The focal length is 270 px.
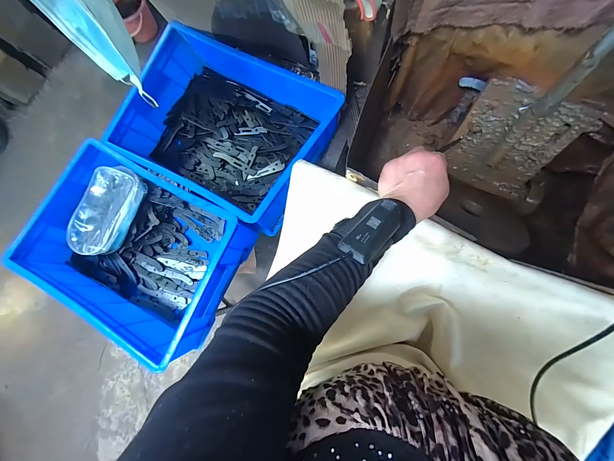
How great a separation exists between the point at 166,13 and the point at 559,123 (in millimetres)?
727

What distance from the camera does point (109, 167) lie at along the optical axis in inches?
23.26

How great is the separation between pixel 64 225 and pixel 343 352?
0.650 m

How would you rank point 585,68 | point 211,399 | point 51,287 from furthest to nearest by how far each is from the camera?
point 51,287 → point 585,68 → point 211,399

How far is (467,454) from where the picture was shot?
0.540 feet

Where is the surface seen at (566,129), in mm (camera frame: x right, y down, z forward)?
(380, -148, 390)

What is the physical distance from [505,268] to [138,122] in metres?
0.758

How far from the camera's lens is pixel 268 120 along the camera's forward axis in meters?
0.625

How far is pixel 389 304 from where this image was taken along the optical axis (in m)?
0.425

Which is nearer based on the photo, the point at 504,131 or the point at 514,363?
the point at 514,363

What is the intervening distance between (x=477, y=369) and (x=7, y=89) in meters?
2.362

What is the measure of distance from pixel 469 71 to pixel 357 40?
0.190 meters

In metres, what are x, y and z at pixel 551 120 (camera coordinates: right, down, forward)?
(0.357, -0.161, 0.389)

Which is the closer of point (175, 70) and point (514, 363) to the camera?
point (514, 363)

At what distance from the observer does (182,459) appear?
0.420 ft

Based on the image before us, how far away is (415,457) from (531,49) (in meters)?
0.453

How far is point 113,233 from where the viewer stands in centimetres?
57.8

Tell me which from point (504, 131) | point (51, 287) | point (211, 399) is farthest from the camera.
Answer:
point (51, 287)

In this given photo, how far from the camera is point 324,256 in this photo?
272 mm

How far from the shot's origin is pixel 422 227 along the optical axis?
37.1 cm

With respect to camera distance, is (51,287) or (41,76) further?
(41,76)

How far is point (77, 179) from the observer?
58.1cm

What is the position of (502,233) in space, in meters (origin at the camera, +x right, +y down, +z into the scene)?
(0.326, 0.005, 0.444)
